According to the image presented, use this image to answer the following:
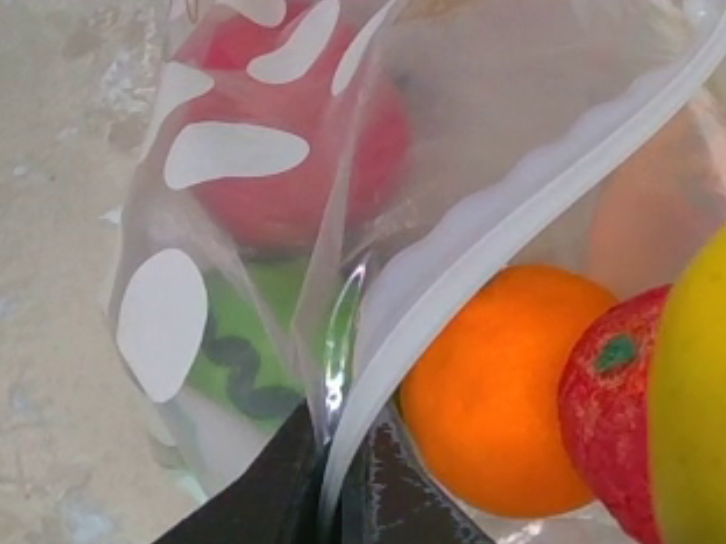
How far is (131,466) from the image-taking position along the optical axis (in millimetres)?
382

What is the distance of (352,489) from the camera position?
102mm

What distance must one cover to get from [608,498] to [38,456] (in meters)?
0.24

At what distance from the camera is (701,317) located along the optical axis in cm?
10.2

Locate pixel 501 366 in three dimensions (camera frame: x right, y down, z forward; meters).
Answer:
(0.035, 0.023, 0.251)

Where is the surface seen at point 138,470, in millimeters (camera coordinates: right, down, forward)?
(-84, 74, 382)

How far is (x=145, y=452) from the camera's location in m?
0.38

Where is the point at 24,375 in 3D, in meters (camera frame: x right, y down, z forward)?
(-0.128, 0.039, 0.386)

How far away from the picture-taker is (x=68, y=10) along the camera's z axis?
1.202 feet

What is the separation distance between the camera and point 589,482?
0.768 feet

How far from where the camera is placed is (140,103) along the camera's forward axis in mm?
365

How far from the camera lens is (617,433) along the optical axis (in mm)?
212

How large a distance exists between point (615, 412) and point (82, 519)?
0.25m

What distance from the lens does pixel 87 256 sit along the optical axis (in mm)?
376

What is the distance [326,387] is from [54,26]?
0.924 feet
